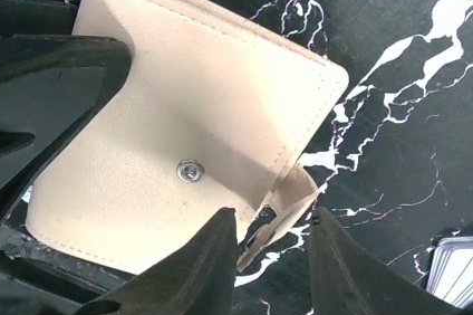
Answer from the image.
Does the cream card holder seen at (x=222, y=104) lie closer than 0.02 m to the tips of the claw?
A. No
B. Yes
A
